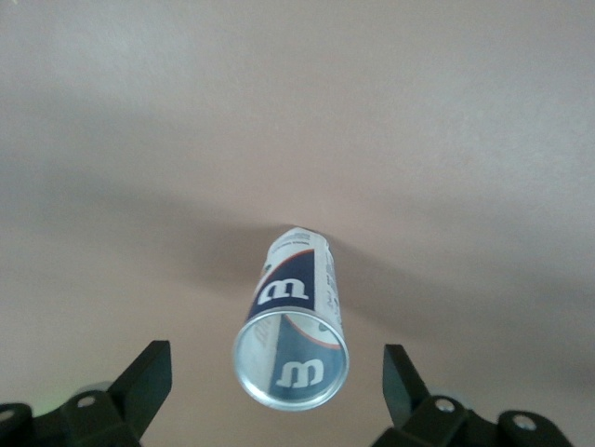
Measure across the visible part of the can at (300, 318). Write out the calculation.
True span ≈ 6.8 cm
Edges: (241, 328), (340, 312)
Span in the image = √((340 − 241)² + (328 − 312)²) = 100 px
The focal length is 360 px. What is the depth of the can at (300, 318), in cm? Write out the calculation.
Depth = focal length × true span / span in the image = 360 × 6.8 / 100 = 24.5 cm
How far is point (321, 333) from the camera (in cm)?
25.6
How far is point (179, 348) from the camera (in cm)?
47.6
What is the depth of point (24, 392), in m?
0.507
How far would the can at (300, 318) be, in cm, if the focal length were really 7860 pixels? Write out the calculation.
Depth = focal length × true span / span in the image = 7860 × 6.8 / 100 = 534.5 cm
